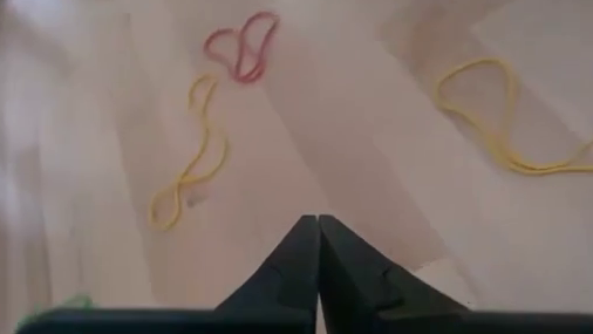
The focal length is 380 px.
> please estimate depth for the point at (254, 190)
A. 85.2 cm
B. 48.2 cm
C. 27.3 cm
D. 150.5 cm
C
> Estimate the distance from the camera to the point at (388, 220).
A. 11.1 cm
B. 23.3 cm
B
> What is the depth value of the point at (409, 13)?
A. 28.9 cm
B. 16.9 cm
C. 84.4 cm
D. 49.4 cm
A
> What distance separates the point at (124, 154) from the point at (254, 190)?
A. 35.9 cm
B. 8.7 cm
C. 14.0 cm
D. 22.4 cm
C
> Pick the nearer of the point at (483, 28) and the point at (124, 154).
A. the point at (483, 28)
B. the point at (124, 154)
A
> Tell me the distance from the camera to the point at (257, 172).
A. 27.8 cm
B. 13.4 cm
A
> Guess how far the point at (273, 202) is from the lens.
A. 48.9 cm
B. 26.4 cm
B
